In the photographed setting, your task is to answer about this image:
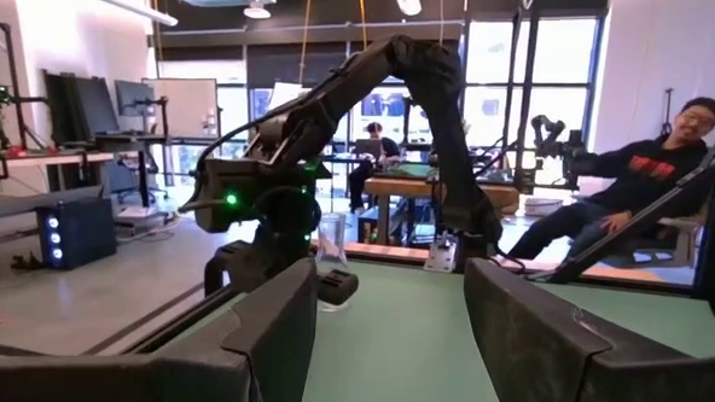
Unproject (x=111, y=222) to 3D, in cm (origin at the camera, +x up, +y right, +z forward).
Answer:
(-18.3, -205.8, 323.4)

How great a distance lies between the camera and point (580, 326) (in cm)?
6.6

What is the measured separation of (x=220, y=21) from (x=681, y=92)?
15.936ft

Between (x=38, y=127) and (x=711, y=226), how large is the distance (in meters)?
4.211

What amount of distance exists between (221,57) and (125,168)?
68.85 inches

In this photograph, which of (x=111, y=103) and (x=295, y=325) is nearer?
(x=295, y=325)

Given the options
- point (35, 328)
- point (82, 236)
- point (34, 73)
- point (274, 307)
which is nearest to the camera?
point (274, 307)

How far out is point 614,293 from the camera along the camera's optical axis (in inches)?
25.41

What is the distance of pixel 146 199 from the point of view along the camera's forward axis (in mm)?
4269

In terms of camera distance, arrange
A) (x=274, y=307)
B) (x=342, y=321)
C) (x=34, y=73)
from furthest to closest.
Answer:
(x=34, y=73)
(x=342, y=321)
(x=274, y=307)

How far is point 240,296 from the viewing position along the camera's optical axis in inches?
24.41

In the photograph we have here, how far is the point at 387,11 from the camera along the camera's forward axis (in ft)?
14.225

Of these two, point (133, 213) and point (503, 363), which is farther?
point (133, 213)

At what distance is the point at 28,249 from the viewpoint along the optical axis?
307.7 centimetres

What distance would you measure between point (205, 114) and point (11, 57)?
167.3cm

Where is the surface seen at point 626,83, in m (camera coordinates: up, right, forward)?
(1.095, 2.514, 3.662)

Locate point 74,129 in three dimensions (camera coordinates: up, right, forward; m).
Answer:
(0.603, -2.399, 3.279)

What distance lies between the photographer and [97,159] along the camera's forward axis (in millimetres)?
3190

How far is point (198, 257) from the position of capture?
3.220 metres

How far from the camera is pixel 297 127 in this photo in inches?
17.13

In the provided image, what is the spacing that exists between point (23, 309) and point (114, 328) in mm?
689

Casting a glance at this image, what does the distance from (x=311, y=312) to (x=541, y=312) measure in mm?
50

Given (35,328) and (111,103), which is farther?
(111,103)
